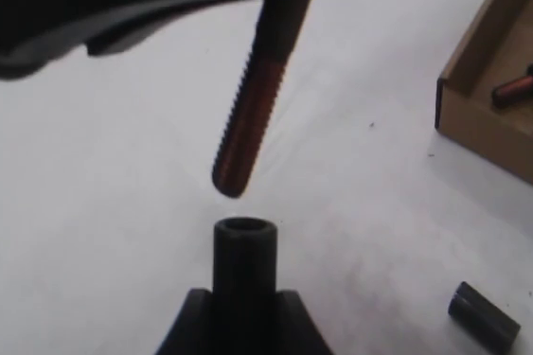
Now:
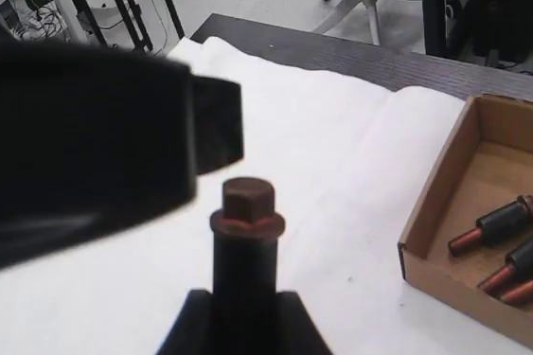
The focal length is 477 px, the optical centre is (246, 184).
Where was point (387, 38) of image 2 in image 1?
out of view
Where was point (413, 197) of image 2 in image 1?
[452, 44]
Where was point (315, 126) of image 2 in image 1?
out of view
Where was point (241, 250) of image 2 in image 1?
moved
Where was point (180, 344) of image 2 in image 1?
on the gripper
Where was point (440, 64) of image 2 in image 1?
out of view
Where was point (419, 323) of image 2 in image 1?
[449, 176]
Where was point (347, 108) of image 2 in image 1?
out of view
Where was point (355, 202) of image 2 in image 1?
[382, 48]
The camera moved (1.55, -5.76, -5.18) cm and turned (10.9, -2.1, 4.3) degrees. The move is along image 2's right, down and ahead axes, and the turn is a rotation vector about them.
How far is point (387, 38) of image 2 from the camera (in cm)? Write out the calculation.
Match in image 1: out of view, so can't triangulate
Depth by eye ≈ 176.3 cm
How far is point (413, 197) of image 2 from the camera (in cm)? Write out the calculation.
Match in image 1: (452, 44)
Lens distortion: small
Corrected for the turn = (452, 44) rotated by (-10.9, 2.1, -4.3) degrees = (457, 122)
Parallax in y = 122 − 197 = -75 px
Pixels from centre = 122 − 184 = -62 px
Depth = (focal length × move down − pixels from centre × move ahead) / parallax = (477 × (-5.76) − (-62) × (-5.18)) / (-75) = (-2747.52 − 321.16) / (-75) = -3068.68 / (-75) = 40.9 cm
